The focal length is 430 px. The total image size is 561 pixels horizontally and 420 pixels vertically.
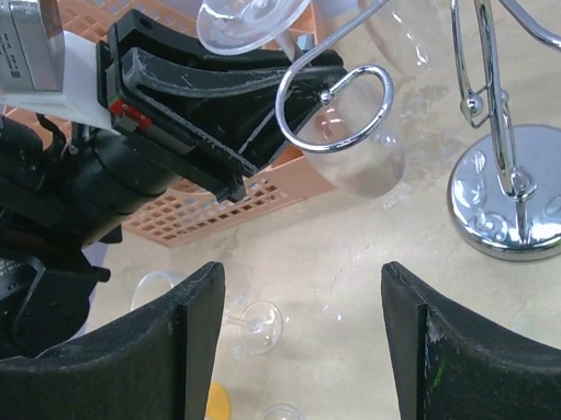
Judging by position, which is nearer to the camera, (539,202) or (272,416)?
(539,202)

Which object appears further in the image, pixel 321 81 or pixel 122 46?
pixel 321 81

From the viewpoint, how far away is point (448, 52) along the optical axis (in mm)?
549

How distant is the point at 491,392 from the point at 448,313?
36 mm

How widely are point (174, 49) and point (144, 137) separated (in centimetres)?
4.9

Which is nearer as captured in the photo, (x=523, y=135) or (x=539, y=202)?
(x=539, y=202)

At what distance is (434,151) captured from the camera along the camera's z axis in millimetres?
508

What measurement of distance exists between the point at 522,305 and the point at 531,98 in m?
0.232

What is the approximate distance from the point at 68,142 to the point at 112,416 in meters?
0.264

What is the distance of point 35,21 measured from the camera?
0.557 feet

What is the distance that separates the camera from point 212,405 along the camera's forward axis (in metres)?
0.540

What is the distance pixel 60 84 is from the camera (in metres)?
0.194

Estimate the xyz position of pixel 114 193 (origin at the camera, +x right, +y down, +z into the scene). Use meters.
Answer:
(-0.097, -0.009, 0.259)

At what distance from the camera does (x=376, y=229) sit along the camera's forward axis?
51.4 cm

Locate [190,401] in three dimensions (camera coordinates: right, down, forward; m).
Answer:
(-0.022, 0.047, 0.105)

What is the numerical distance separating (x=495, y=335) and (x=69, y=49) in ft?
0.710

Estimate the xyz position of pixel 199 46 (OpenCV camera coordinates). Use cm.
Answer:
(-4.4, -9.0, 24.2)

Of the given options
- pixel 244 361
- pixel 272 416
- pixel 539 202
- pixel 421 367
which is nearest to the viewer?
pixel 421 367

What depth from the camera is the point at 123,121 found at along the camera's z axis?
20.9 cm

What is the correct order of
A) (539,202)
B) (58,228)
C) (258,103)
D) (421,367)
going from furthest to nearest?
1. (539,202)
2. (58,228)
3. (258,103)
4. (421,367)

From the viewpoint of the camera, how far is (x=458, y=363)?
0.073 metres

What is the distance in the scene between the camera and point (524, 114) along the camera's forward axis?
0.463m

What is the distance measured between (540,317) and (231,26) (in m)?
0.368
